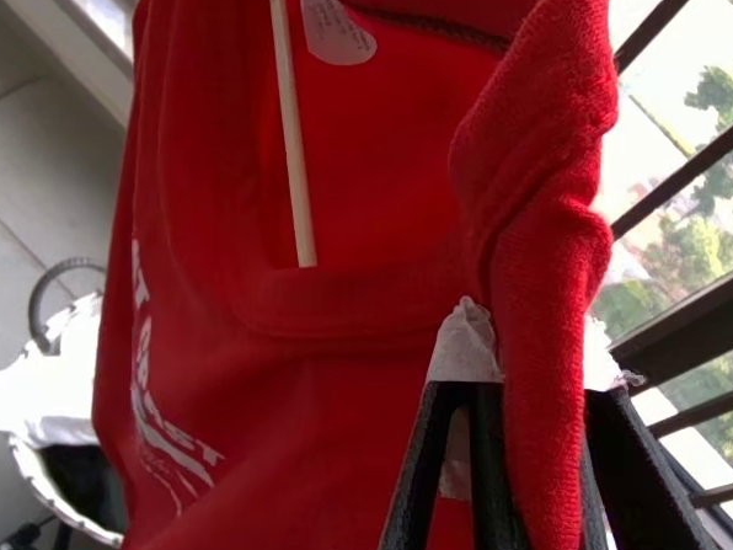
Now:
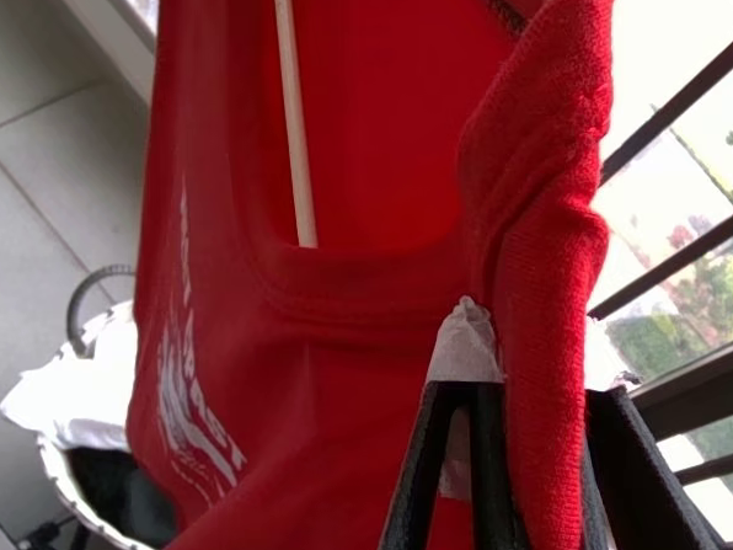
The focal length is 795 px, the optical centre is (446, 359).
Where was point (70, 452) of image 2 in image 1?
[44, 450]
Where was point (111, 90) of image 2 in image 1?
[55, 84]
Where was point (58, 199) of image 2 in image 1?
[11, 200]
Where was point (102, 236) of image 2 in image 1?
[58, 232]
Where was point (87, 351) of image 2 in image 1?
[53, 348]
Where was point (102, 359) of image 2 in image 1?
[68, 355]
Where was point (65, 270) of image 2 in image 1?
[23, 268]
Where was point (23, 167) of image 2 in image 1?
out of view
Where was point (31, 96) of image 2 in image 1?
out of view
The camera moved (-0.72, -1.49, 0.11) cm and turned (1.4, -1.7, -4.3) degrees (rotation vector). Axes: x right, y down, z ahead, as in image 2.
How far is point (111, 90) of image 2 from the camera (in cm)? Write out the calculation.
In image 1: (55, 84)
Lens distortion: small
Without the rotation = (55, 84) rotated by (-1.4, 1.7, 4.3) degrees = (107, 82)
Disparity in y = 82 - 90 = -8 px, too small to triangulate
Depth ≈ 145.3 cm
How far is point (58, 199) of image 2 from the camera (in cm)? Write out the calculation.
In image 1: (11, 200)
Lens distortion: small
Without the rotation = (11, 200) rotated by (-1.4, 1.7, 4.3) degrees = (55, 192)
Disparity in y = 192 - 199 = -7 px, too small to triangulate
Depth ≈ 134.6 cm
